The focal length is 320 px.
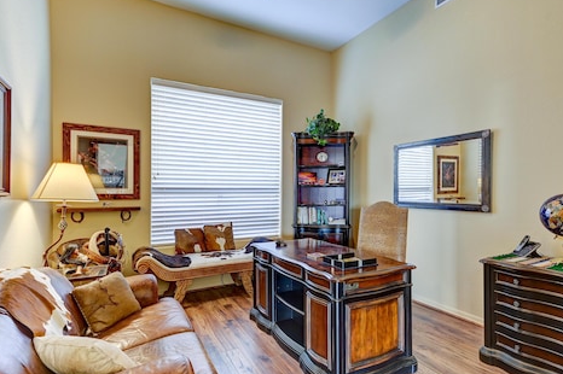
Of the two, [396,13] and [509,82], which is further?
[396,13]

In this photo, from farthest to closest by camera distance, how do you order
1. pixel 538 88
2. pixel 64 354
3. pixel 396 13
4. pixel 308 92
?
pixel 308 92 > pixel 396 13 > pixel 538 88 > pixel 64 354

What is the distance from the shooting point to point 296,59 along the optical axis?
5008mm

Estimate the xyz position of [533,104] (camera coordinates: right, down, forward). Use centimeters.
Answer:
(215, -70, 265)

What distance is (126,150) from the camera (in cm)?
392

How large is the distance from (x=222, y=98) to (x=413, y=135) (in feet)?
8.29

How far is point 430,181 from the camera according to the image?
3488 mm

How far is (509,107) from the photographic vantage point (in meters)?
2.82

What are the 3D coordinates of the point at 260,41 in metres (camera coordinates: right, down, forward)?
(-0.28, -2.07, 4.73)

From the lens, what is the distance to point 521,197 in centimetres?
269

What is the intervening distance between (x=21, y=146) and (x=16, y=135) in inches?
6.3

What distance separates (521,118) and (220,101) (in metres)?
3.43

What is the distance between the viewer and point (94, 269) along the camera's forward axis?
112 inches

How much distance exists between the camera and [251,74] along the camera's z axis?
15.3 ft

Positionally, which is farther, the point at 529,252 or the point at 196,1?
the point at 196,1

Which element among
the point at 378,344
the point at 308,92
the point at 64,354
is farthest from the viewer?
the point at 308,92

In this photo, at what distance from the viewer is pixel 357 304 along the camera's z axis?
2019mm

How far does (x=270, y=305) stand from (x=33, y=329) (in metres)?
1.86

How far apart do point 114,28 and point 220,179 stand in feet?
6.91

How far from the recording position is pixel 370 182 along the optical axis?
176 inches

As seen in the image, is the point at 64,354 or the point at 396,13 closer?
the point at 64,354

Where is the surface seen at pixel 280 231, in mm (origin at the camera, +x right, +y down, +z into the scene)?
(6, 670, 4825)

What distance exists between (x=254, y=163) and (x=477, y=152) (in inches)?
111
